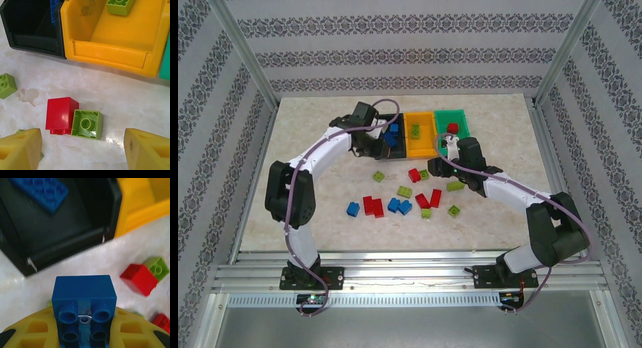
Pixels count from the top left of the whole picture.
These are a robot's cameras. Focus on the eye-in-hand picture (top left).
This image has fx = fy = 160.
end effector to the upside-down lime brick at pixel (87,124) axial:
3 in
